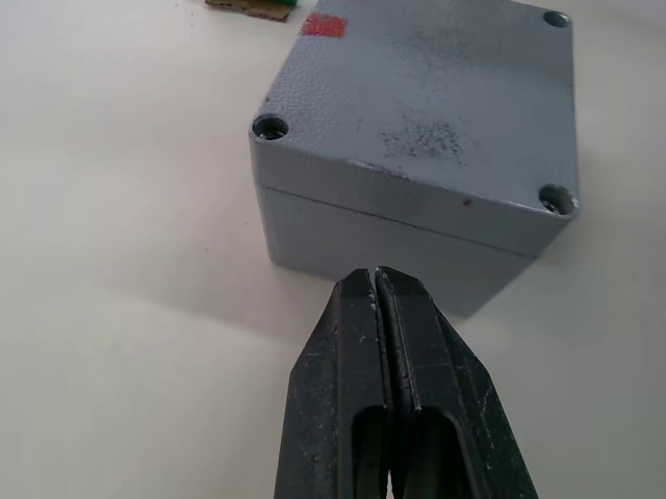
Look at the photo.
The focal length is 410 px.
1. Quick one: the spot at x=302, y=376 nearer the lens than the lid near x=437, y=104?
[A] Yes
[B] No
A
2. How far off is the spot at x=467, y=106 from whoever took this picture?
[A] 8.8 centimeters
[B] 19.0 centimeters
A
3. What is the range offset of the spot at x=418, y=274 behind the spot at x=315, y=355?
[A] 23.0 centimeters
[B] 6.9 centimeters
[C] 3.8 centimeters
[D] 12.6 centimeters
C
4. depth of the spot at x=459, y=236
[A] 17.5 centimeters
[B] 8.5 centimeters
B
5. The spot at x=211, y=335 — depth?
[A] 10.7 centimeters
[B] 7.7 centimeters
A
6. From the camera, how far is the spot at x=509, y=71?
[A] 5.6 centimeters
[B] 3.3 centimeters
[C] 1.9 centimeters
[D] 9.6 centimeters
D
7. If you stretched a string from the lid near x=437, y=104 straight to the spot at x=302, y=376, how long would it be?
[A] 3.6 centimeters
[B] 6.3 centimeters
B
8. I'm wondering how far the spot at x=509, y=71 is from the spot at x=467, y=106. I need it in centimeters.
1.9 centimeters.
